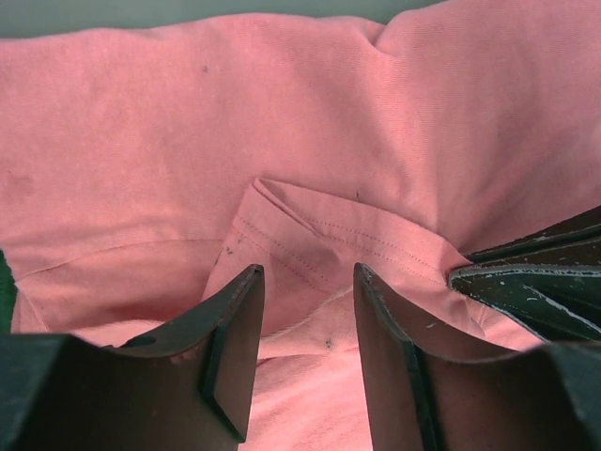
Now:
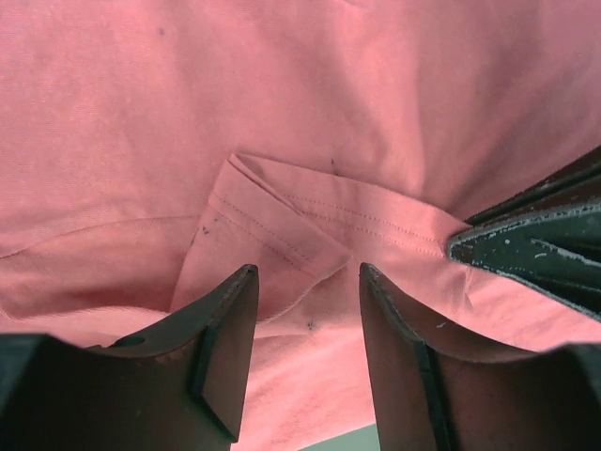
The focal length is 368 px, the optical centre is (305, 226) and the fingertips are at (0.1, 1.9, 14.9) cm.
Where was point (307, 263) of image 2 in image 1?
[325, 283]
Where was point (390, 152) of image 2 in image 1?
[413, 189]
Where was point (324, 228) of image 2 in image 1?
[341, 250]
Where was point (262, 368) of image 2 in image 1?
[279, 388]
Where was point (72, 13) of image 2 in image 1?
[126, 51]
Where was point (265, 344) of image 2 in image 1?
[284, 364]
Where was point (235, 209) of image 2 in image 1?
[257, 231]
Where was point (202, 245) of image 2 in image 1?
[225, 265]
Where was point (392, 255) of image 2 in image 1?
[404, 280]
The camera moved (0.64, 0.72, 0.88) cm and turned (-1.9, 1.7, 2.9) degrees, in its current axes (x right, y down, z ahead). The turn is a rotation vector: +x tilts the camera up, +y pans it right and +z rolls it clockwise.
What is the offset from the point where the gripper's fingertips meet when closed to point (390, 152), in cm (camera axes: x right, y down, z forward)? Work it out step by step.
Match in image 1: (413, 189)
Lens distortion: small
With the camera's turn undone = (413, 189) rotated by (1.9, -1.7, -2.9) degrees = (399, 172)
Parallax in y = 172 - 152 = 20 px
Pixels from centre = 172 - 226 = -54 px
Depth = (focal length · move down - pixels from centre · move ahead) / parallax = (368 · 0.72 - (-54) · 0.88) / 20 = (264.96 - (-47.52)) / 20 = 312.48 / 20 = 15.6 cm
Right of the camera = (x - centre x) · depth / focal length = (390 - 305) · 15.6 / 368 = 3.6 cm
Down from the camera = (y - centre y) · depth / focal length = (152 - 226) · 15.6 / 368 = -3.1 cm
From the fingertips = (right, down, depth) - fingertips = (3.6, -3.1, 15.6) - (0.1, 1.9, 14.9) = (3.5, -5.0, 0.7) cm
Would the fingertips close on that exact spot? no
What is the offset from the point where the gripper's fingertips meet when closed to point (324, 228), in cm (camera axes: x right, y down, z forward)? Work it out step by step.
Match in image 1: (341, 250)
Lens distortion: small
With the camera's turn undone = (341, 250) rotated by (1.9, -1.7, -2.9) degrees = (331, 236)
Parallax in y = 236 - 228 = 8 px, too small to triangulate
Depth by eye ≈ 16.8 cm
Right of the camera = (x - centre x) · depth / focal length = (324 - 305) · 16.8 / 368 = 0.9 cm
Down from the camera = (y - centre y) · depth / focal length = (228 - 226) · 16.8 / 368 = 0.1 cm
From the fingertips = (right, down, depth) - fingertips = (0.9, 0.1, 16.8) - (0.1, 1.9, 14.9) = (0.8, -1.8, 1.9) cm
Would the fingertips close on that exact spot? no
